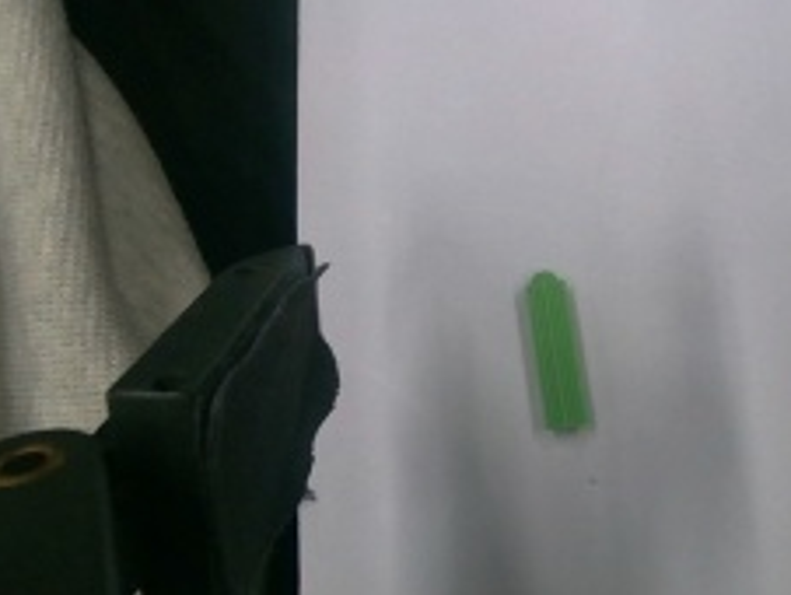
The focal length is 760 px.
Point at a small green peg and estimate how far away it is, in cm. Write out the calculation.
Location: (558, 351)
Edges: (544, 273), (571, 432)
Apparent size = √((571 − 544)² + (432 − 273)²) = 161 px
Physical size ≈ 2.6 cm
Depth = focal length × physical size ÷ apparent size = 760 × 2.6 ÷ 161 = 12.3 cm
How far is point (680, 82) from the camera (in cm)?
13.2
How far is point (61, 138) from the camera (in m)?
0.163
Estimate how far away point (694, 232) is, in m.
0.129
